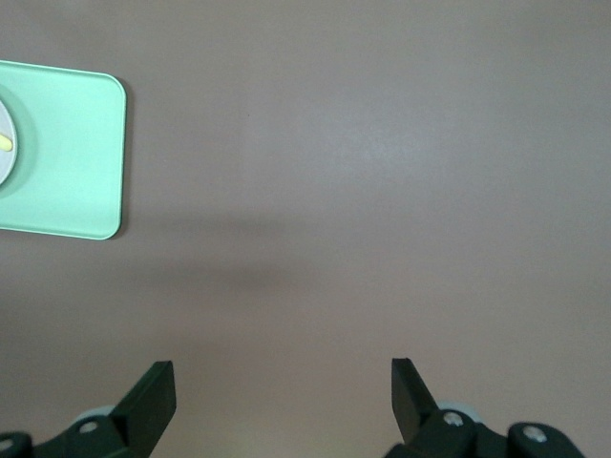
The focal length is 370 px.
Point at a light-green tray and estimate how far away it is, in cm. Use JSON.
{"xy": [62, 186], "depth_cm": 60.4}
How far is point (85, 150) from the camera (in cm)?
59.6
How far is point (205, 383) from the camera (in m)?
0.656
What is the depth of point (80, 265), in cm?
62.6
